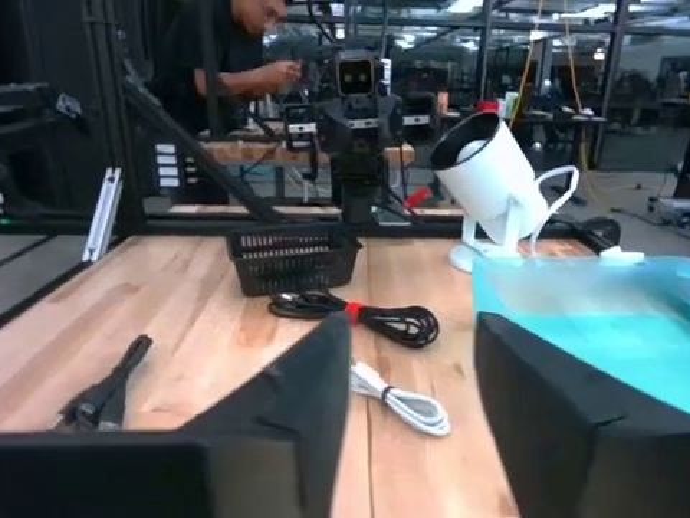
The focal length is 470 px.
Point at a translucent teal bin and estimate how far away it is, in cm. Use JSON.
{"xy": [659, 318], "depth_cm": 51.6}
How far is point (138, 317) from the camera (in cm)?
49.5
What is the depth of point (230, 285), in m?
0.576
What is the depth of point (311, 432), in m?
0.068
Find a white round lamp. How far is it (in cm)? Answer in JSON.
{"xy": [483, 170], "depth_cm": 58.1}
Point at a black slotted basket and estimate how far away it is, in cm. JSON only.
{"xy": [291, 258], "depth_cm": 55.4}
